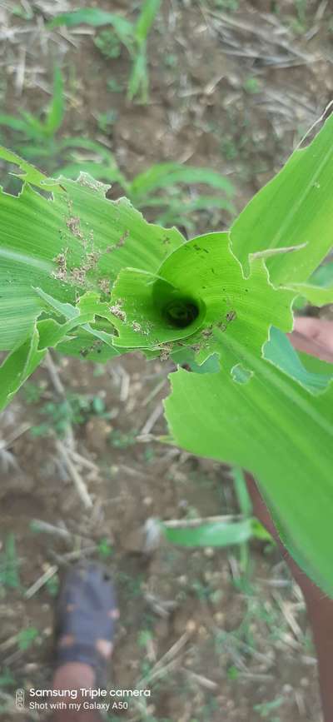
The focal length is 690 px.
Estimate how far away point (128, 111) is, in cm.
113.3
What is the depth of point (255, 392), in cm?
57.5
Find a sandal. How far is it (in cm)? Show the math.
Pixel: (86, 619)
Edge pixels: (89, 563), (96, 683)
Size in pixels = √((96 − 89)² + (683 − 563)²) = 120 px
Physical size ≈ 19.0 cm
Distance from the camera = focal length × physical size / size in pixels = 690 × 19.0 / 120 = 109.2 cm
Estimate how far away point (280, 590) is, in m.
1.109
